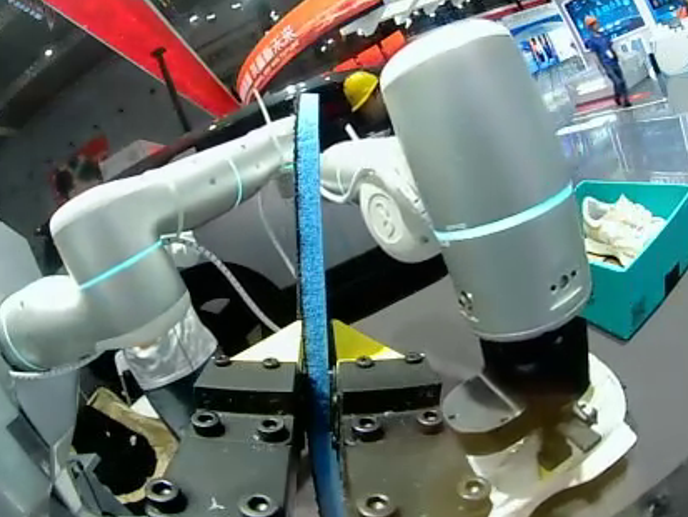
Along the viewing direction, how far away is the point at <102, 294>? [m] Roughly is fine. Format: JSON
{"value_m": 0.3}

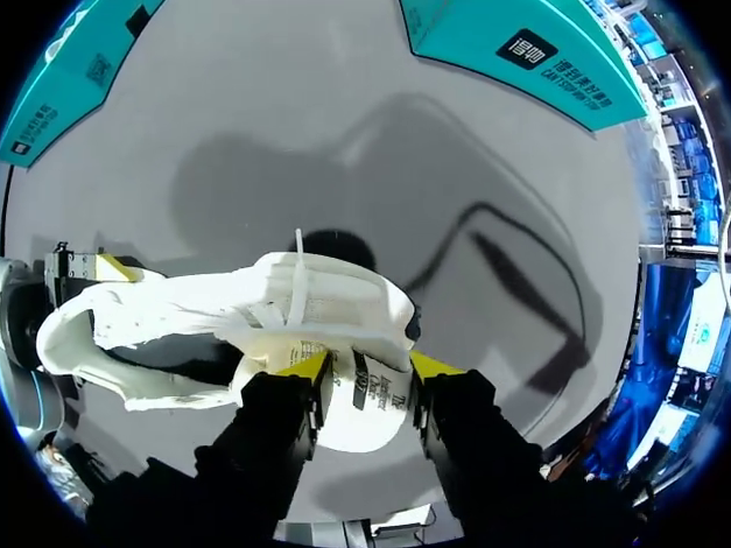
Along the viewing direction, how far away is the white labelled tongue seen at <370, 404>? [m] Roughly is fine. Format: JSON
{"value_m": 0.1}

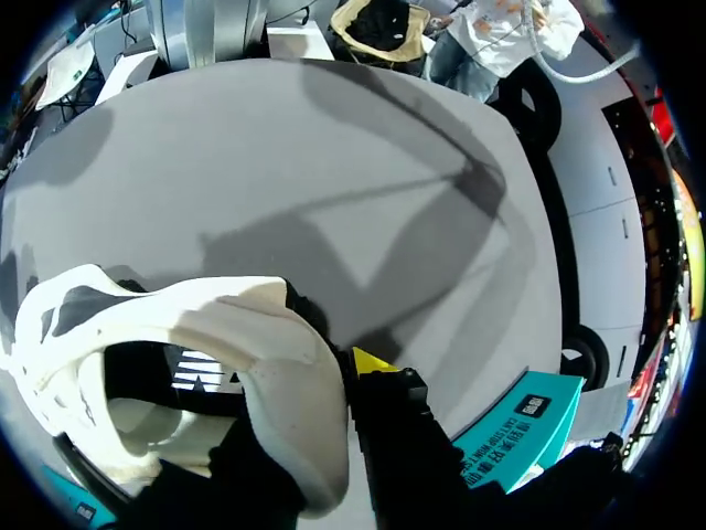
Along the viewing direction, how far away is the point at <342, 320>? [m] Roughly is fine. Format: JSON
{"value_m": 0.2}

